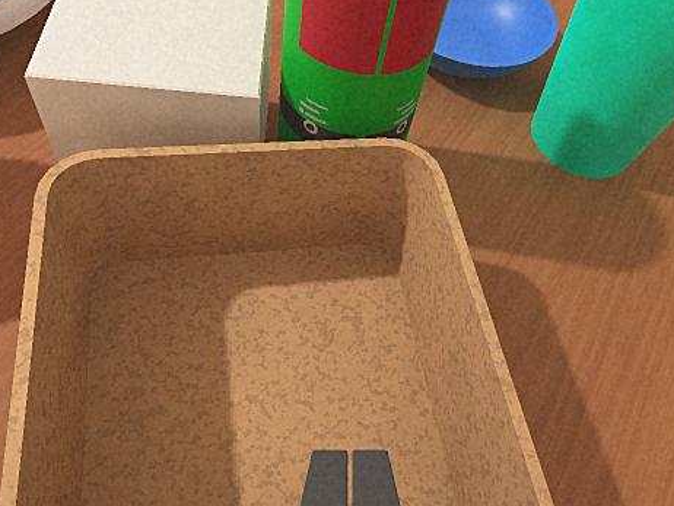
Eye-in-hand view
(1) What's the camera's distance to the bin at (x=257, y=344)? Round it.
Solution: 23 centimeters.
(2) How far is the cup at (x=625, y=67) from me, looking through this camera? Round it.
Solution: That's 24 centimeters.
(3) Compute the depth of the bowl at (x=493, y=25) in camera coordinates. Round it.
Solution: It's about 35 centimeters away.
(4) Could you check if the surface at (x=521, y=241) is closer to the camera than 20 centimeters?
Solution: No
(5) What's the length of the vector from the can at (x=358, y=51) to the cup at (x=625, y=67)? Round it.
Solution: Somewhere around 12 centimeters.
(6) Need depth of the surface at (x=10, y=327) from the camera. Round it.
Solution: Somewhere near 22 centimeters.
